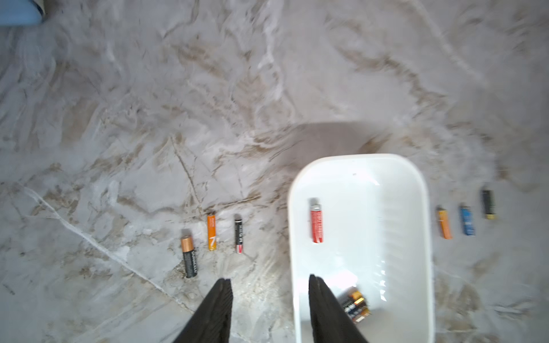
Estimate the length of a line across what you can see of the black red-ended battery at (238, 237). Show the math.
Physical span ≈ 4.4 cm
Opposite edges: (238, 218), (238, 253)
Apparent span = 253 - 218 = 35 px
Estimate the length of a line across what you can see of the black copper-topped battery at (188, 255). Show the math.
Physical span ≈ 5.0 cm
Opposite edges: (186, 235), (192, 277)
Apparent span = sqrt((192 - 186)^2 + (277 - 235)^2) = 42 px
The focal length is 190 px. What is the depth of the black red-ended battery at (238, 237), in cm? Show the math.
Depth = focal length * physical span / apparent span = 190 * 4.4 / 35 = 23.9 cm
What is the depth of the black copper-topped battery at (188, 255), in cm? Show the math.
Depth = focal length * physical span / apparent span = 190 * 5.0 / 42 = 22.6 cm
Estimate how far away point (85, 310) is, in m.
0.237
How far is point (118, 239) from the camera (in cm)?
24.0
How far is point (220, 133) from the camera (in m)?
0.254
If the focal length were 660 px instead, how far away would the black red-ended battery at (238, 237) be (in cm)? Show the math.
Depth = focal length * physical span / apparent span = 660 * 4.4 / 35 = 83.0 cm
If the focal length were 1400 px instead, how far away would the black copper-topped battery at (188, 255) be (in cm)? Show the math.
Depth = focal length * physical span / apparent span = 1400 * 5.0 / 42 = 166.7 cm
